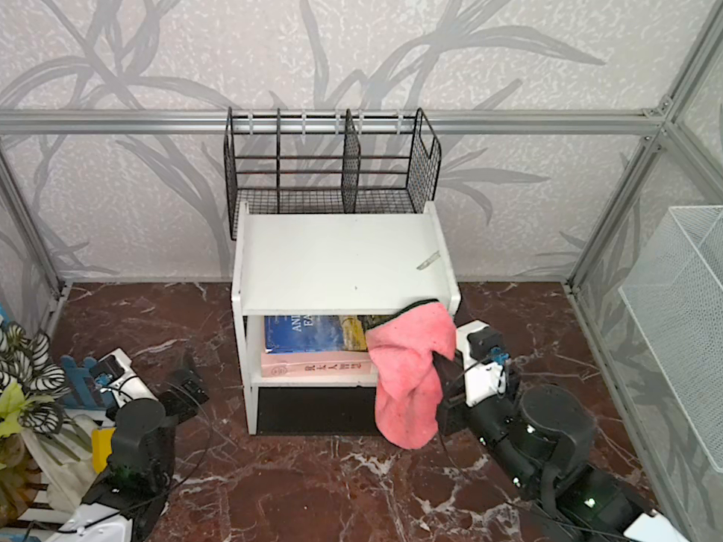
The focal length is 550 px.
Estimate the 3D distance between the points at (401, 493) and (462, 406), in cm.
34.8
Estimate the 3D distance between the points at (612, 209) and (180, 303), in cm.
91.4
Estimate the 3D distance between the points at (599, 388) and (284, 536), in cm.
67.2
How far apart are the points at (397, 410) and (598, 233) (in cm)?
67.7
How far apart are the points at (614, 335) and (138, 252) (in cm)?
104.0
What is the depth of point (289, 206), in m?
1.108
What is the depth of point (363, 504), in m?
0.910
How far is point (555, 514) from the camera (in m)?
0.537
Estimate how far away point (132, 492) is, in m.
0.662
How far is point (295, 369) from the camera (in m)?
0.845
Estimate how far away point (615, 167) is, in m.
1.060
